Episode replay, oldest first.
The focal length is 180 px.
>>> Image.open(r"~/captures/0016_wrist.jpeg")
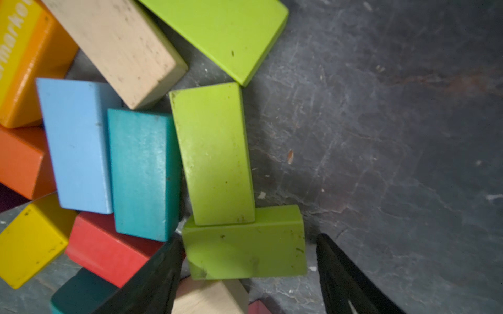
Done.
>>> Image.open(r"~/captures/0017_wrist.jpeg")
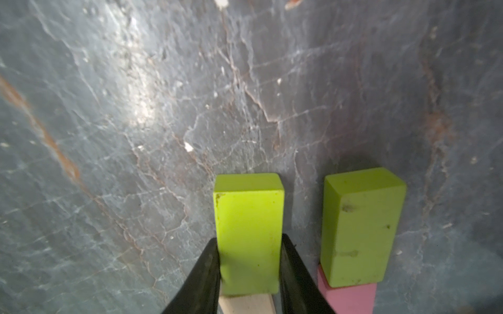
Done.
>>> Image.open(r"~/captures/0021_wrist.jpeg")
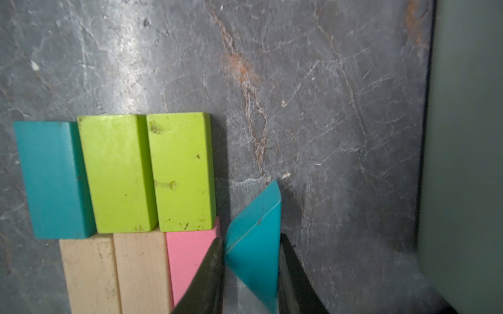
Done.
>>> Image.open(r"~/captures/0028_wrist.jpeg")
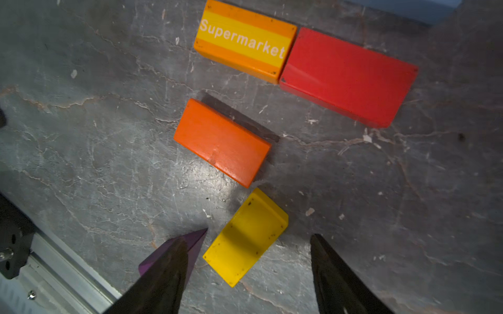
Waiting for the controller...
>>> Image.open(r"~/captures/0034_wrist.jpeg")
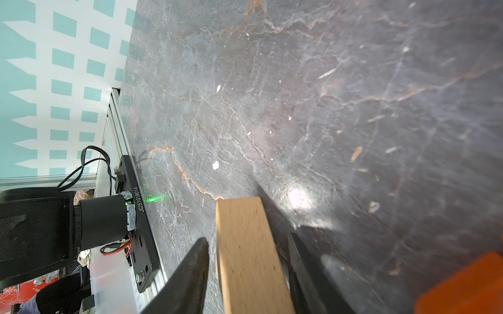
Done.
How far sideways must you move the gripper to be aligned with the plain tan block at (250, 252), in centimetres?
0.1 cm right.
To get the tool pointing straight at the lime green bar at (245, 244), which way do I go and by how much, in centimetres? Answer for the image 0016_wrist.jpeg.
0.2 cm left, 1.2 cm up.
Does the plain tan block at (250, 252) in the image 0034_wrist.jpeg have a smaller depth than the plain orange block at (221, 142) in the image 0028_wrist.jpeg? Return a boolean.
True
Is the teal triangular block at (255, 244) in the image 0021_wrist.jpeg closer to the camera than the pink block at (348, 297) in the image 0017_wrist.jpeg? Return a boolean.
True
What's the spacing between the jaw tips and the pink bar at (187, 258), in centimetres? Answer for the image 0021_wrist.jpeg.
3.6 cm.
